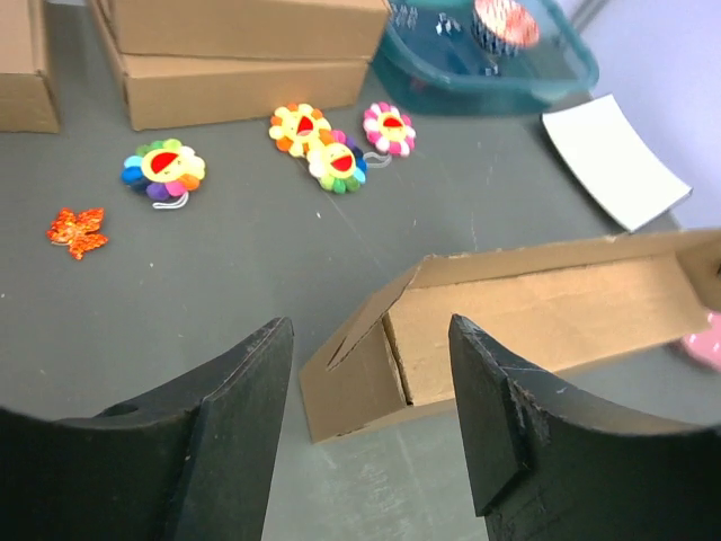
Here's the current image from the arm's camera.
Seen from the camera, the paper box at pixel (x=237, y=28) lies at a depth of 404 millimetres.
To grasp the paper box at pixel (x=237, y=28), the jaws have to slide left.
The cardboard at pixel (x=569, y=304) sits 177 millimetres from the gripper's fingertips.
